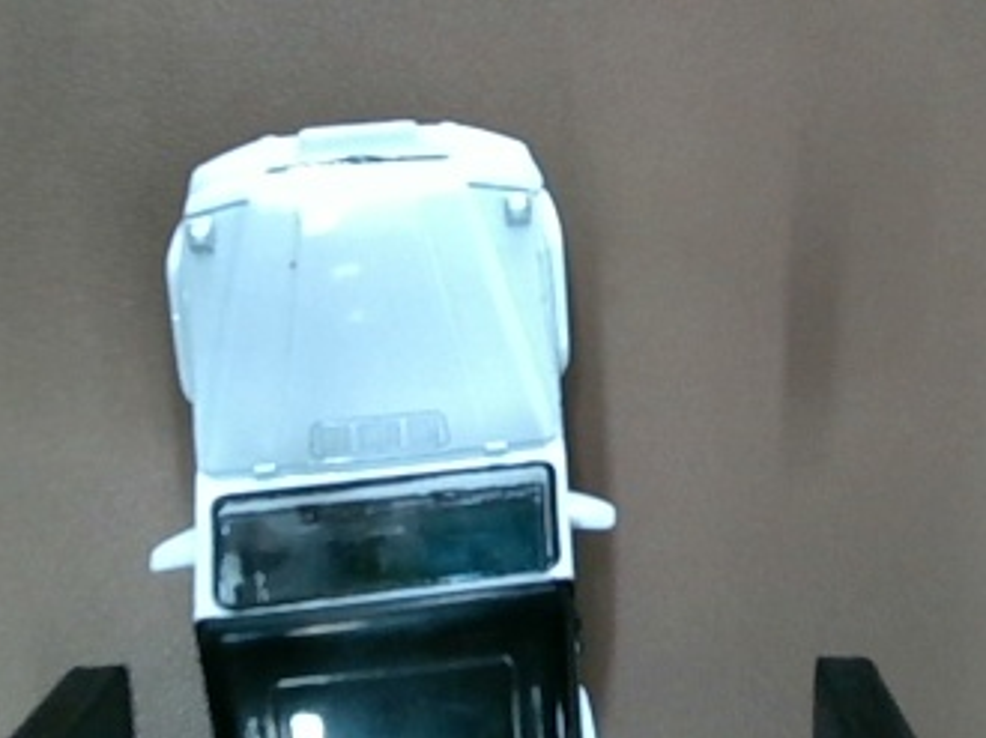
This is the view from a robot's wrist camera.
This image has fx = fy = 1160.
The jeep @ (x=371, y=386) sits 5 cm from the gripper's fingertips.
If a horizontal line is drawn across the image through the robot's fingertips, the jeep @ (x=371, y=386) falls above it.
